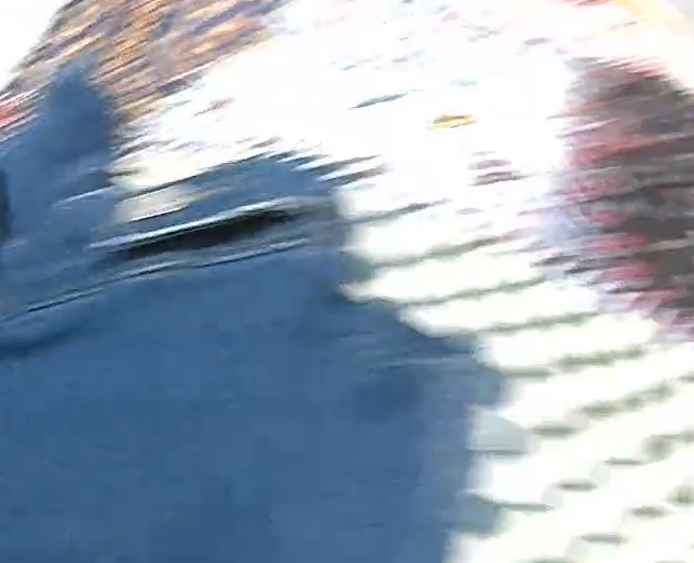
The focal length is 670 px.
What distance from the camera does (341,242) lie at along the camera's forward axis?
259mm

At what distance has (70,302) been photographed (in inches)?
9.27

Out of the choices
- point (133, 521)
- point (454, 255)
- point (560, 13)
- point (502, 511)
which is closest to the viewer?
point (133, 521)

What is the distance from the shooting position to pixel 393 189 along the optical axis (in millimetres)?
279

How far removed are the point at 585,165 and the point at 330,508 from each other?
0.219 metres

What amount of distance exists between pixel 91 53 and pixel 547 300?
0.366m

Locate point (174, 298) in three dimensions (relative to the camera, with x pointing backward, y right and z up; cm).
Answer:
(-23.7, -6.3, -0.6)

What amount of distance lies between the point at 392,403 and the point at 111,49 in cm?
36.2

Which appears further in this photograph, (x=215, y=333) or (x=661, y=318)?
(x=661, y=318)

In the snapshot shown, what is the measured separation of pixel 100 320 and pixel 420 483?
0.127 meters

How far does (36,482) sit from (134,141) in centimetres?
18.1

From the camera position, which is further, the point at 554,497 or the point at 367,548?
the point at 554,497

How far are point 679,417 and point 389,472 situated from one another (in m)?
0.128

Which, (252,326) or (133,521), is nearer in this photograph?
(133,521)

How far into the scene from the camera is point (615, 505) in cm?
21.2

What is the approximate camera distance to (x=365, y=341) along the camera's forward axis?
9.05 inches

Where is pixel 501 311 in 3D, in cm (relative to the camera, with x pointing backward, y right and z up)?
(-25.6, 6.1, -1.0)

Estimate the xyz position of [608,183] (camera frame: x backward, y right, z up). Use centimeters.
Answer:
(-31.4, 13.3, 5.3)

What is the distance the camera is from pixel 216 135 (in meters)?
0.301

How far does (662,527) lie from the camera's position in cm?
20.7

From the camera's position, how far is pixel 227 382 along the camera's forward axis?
0.709ft

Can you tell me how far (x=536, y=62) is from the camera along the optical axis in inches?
15.26

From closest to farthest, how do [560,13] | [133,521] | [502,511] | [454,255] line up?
1. [133,521]
2. [502,511]
3. [454,255]
4. [560,13]
